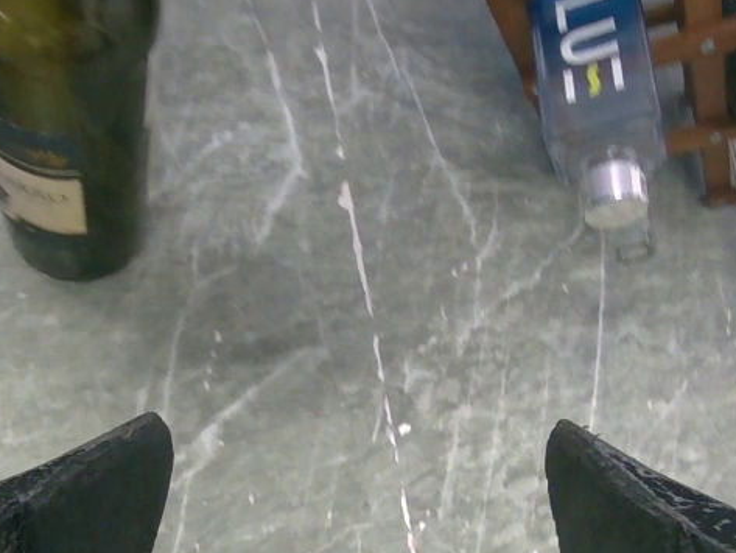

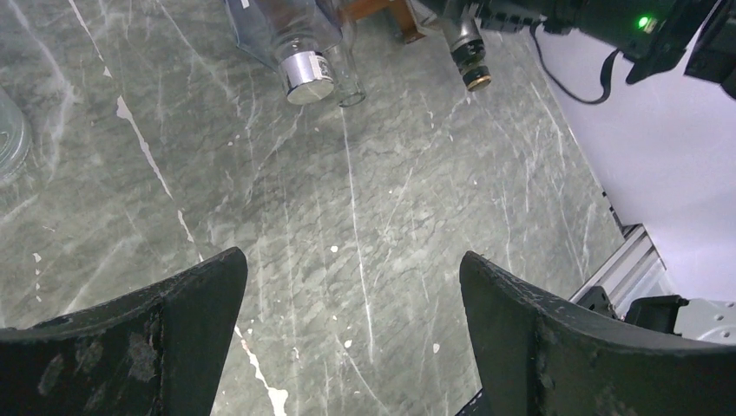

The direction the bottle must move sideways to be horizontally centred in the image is right.
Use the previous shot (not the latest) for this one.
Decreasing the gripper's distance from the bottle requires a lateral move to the right.
